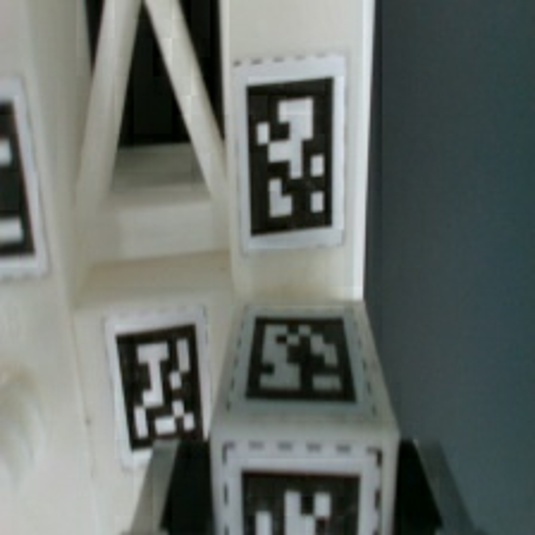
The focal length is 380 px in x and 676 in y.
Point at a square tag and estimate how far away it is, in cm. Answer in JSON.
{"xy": [290, 113], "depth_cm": 8.8}
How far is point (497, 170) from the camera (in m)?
0.196
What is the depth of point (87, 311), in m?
0.096
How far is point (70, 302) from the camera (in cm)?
9.6
